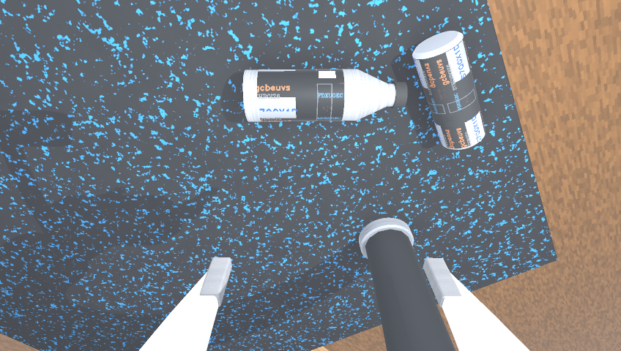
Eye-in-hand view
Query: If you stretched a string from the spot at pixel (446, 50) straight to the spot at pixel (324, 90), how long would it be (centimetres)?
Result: 13.1 cm
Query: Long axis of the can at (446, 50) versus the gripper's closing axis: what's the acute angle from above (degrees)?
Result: 62°
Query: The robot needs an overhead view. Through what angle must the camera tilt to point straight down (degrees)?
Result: 33°
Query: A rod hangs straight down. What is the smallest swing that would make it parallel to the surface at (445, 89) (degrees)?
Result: 67°
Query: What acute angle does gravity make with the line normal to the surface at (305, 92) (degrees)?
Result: 26°
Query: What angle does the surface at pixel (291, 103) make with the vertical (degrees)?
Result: 87°
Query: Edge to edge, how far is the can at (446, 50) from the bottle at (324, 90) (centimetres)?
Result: 1.7 cm
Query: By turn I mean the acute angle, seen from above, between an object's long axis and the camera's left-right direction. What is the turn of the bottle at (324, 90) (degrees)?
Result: 0°
